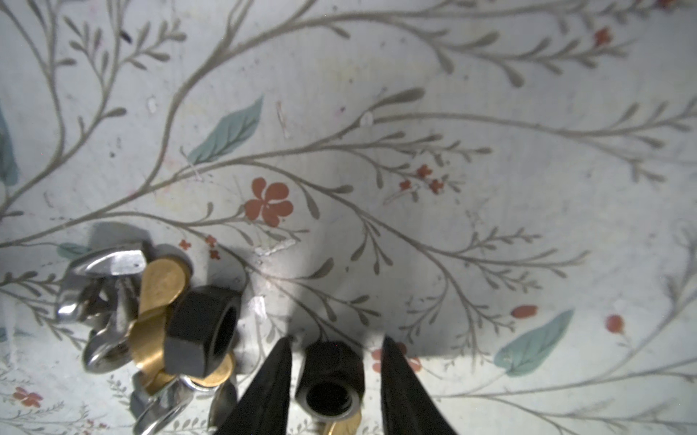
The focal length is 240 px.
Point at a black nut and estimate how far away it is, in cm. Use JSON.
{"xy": [202, 325], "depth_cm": 7.4}
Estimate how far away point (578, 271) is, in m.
0.079
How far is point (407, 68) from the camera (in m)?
0.064
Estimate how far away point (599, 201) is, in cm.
7.1
